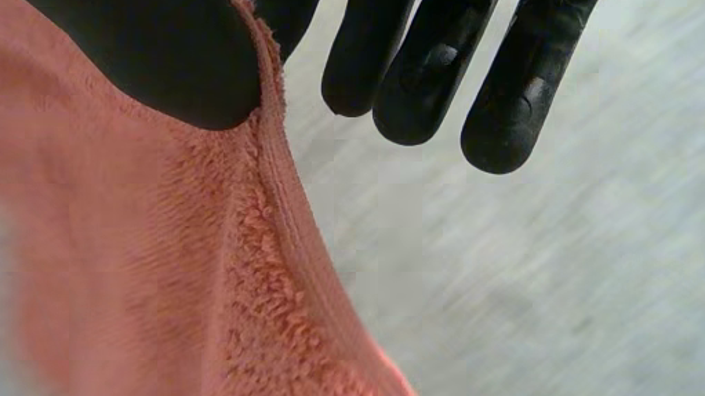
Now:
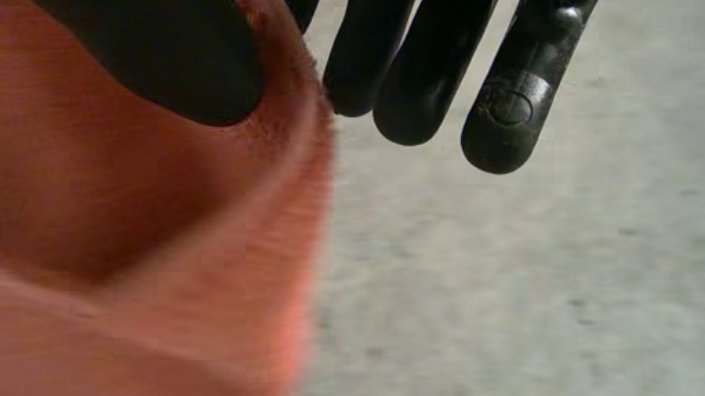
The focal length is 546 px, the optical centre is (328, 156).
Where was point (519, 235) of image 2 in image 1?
[697, 172]
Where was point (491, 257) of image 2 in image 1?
[675, 202]
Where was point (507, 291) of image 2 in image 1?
[704, 232]
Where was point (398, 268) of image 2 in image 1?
[581, 238]
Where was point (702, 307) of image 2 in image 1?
out of view
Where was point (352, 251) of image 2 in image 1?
[531, 234]
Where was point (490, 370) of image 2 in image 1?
out of view
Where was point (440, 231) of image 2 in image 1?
[612, 190]
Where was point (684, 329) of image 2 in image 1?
out of view
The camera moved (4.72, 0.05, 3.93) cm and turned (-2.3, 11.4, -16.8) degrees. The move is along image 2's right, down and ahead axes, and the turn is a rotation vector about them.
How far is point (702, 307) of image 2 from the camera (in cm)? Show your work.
In image 1: out of view, so can't triangulate
Estimated depth ≈ 68.6 cm
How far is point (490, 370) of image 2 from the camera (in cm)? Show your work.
In image 1: out of view, so can't triangulate
Estimated depth ≈ 60.4 cm
